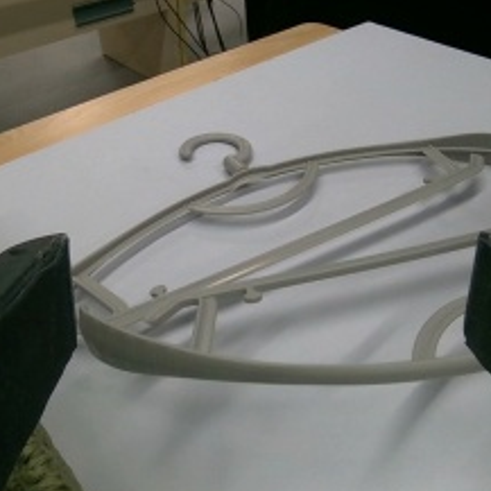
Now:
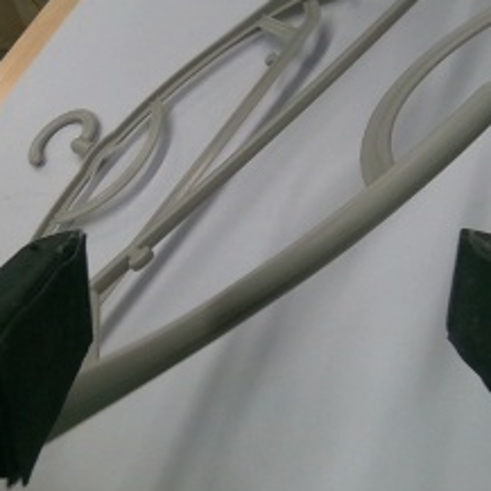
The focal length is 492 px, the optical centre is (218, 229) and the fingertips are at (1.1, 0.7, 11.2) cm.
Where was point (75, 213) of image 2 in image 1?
[208, 210]
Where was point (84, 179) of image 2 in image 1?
[225, 189]
